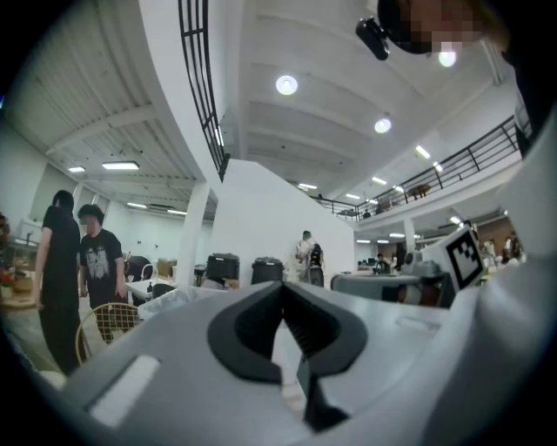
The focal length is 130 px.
(1) Judging from the image, how far is the surface at column 224, row 141 from the surface at column 242, row 102, in meters? Leave out the unit.
Solution: 2.85
(2) Distance of the surface at column 181, row 296 relative to the surface at column 325, row 135, in meters? Leave out the unit.
Solution: 6.75
(3) How far apart are the surface at column 197, row 199 and the surface at column 326, row 131 in real space, point to point, in meters? Leave out the unit.
Solution: 5.74
(4) How far from the camera would you say the surface at column 325, row 135 is, in meters? Leave out the unit.
Solution: 5.19
(5) Camera-to-surface at column 242, row 102 range, in meters? Leave out the unit.
Solution: 3.40
(6) Compared with the surface at column 181, row 296, is the surface at column 224, row 141 farther from the camera? True or false?
Solution: true
(7) Camera-wise, the surface at column 197, row 199 or the surface at column 212, row 179, which is closer?
Solution: surface at column 197, row 199
(8) So how far away from us is the surface at column 326, row 131 in this picture, in meters? Leave out the unit.
Solution: 4.97
